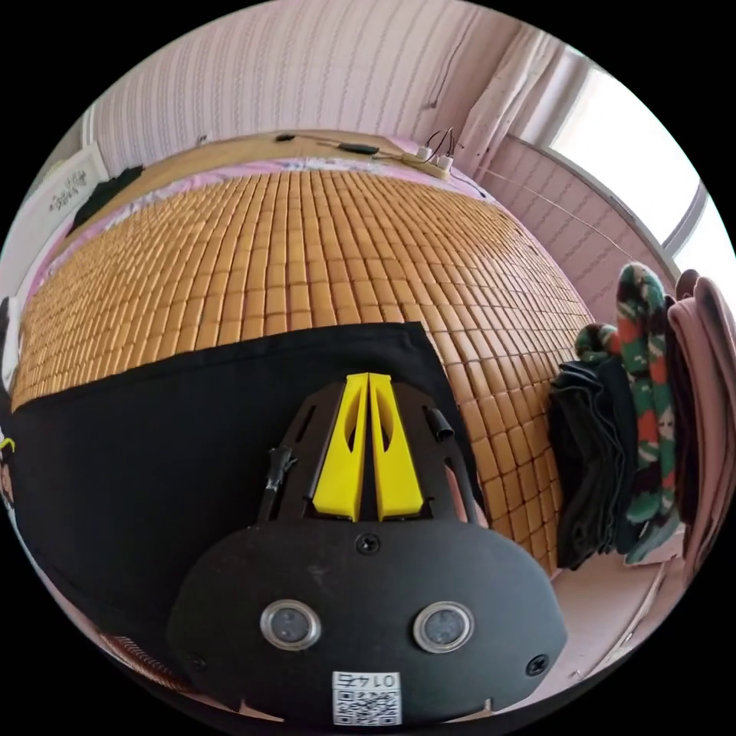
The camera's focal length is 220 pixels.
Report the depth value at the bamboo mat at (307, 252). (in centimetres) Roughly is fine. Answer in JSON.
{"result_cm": 19}
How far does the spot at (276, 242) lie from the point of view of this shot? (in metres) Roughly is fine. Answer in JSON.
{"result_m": 0.20}
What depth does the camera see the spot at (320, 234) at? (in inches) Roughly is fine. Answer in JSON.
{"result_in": 8}
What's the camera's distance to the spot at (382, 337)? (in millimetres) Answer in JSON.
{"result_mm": 166}
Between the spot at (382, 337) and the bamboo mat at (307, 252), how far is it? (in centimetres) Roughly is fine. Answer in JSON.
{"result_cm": 12}
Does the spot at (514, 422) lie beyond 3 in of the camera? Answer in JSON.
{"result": true}
